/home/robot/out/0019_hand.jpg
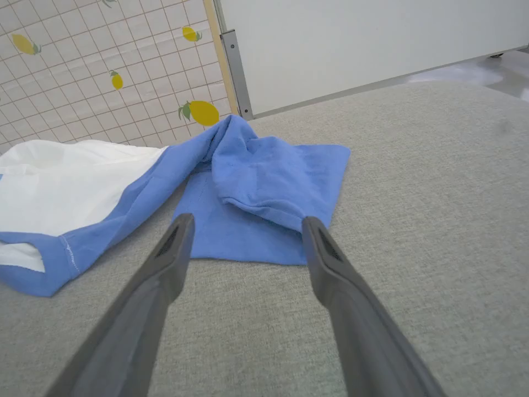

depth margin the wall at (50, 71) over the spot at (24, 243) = 466mm
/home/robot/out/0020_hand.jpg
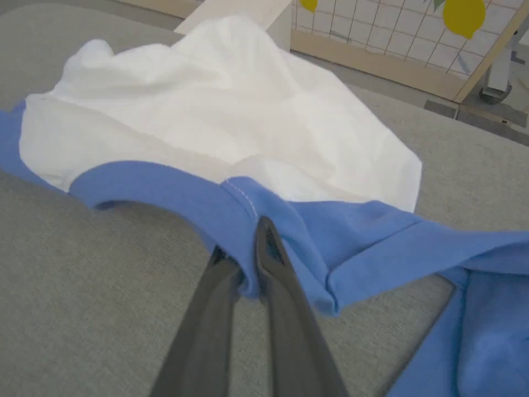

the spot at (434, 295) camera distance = 174mm
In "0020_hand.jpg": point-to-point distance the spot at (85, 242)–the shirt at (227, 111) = 146mm
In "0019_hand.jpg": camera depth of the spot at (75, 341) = 147mm
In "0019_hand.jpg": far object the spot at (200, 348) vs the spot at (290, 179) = The spot at (290, 179)
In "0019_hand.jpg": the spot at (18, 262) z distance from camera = 179mm
